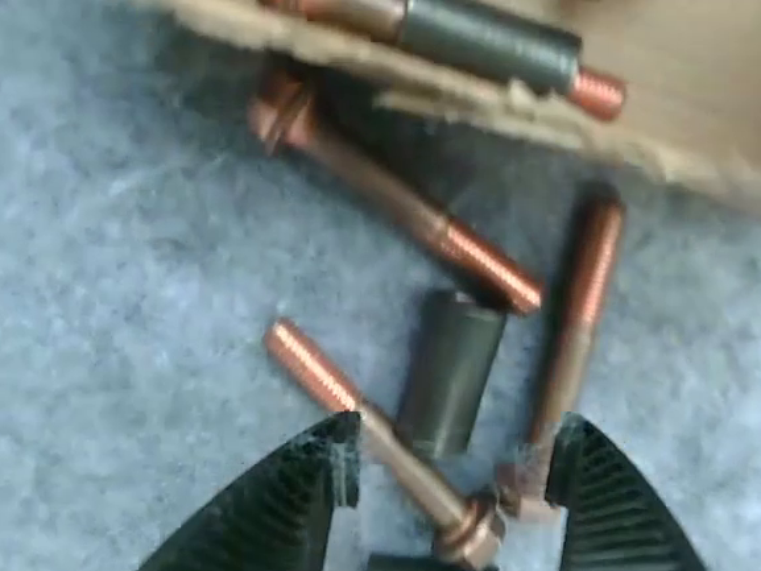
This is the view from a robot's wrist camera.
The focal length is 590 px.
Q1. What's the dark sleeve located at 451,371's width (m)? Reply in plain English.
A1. Something like 0.018 m.

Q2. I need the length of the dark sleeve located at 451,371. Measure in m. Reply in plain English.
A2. I'd say 0.038 m.

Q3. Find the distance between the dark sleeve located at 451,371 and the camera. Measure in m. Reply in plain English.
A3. 0.131 m.

